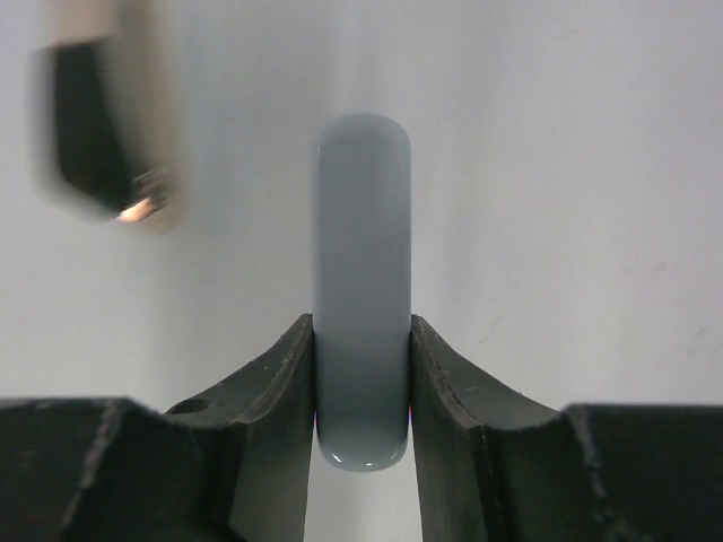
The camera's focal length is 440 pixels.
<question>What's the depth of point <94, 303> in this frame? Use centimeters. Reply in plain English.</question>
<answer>It's about 22.8 centimeters away.</answer>
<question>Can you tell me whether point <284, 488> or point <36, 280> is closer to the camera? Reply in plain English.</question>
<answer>Looks like point <284, 488>.</answer>
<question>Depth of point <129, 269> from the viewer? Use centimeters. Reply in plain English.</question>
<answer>About 22.8 centimeters.</answer>
